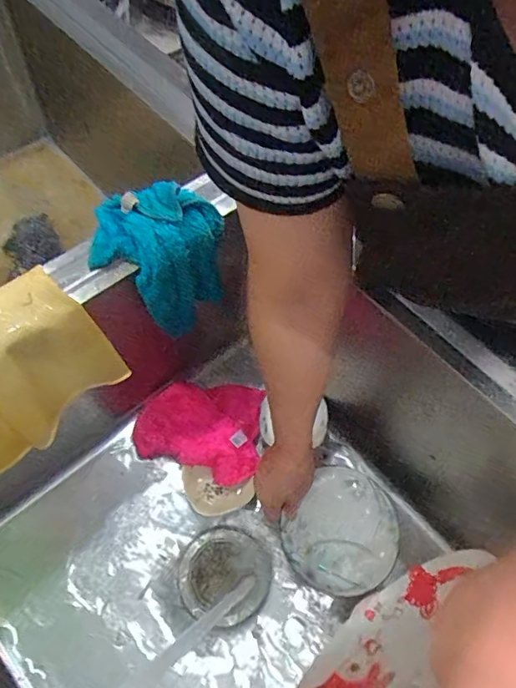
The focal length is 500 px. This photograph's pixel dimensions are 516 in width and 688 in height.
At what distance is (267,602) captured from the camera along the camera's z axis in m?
0.61

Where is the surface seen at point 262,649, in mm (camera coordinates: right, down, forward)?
(5, 356, 582)

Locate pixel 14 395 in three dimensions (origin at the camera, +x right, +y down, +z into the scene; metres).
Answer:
(-0.219, 0.046, 0.449)

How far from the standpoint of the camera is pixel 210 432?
0.67 m

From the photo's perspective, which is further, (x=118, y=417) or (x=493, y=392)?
(x=118, y=417)

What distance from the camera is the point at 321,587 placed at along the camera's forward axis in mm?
602

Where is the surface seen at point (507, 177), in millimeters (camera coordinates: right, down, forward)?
(104, -69, 208)

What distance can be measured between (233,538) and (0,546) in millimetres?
283

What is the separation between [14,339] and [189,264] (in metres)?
0.18

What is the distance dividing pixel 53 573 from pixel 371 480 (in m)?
0.42

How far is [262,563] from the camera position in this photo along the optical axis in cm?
63.4

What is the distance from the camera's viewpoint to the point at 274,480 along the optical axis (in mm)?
557

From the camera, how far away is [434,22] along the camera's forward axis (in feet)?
0.64

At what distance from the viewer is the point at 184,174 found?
3.533ft

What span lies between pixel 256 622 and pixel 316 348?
1.198ft

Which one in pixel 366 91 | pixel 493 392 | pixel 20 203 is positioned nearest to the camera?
pixel 366 91

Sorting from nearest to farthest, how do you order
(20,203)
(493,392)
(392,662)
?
(392,662), (493,392), (20,203)

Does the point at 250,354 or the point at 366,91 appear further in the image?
the point at 250,354

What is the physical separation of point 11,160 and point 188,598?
33.15 inches

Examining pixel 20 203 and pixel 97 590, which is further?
pixel 20 203

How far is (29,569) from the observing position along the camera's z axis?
1.967ft

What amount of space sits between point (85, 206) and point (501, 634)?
93.0cm

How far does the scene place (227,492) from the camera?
657 mm
